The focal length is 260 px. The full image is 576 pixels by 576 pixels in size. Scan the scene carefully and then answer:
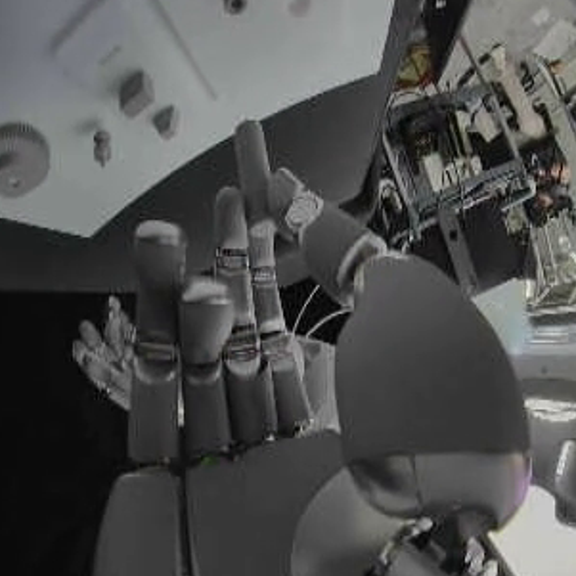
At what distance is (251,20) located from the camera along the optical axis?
136 mm

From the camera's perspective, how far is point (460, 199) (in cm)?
94.6

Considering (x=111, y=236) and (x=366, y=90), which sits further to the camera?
(x=111, y=236)

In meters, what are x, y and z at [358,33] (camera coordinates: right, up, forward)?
(0.055, 0.173, 0.170)

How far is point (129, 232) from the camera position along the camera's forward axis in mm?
339

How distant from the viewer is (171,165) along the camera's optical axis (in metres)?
0.253

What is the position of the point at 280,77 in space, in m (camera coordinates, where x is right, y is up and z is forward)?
(-0.010, 0.149, 0.198)

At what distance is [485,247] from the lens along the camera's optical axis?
3.027 feet

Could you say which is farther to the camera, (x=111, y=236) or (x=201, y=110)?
(x=111, y=236)

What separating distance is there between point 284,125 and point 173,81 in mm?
144

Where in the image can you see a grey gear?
[2, 157]

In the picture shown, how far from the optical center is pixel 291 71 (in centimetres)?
19.6

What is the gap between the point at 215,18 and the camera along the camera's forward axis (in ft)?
0.414

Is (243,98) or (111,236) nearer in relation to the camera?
(243,98)

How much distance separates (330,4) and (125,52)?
14.2 cm

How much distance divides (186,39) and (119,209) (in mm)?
205

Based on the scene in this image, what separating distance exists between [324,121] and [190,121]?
166 millimetres

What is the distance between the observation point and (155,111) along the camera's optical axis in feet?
0.574
